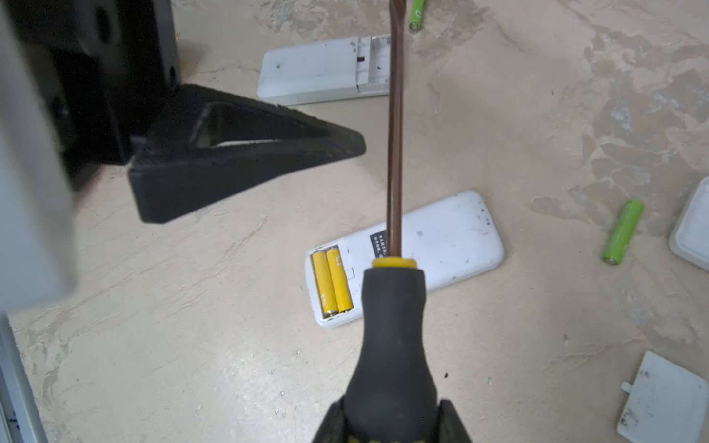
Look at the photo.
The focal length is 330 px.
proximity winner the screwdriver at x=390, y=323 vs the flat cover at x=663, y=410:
The screwdriver.
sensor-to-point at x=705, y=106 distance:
21.8cm.
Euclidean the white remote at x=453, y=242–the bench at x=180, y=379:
21.5cm.
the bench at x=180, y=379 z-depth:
24.9cm.
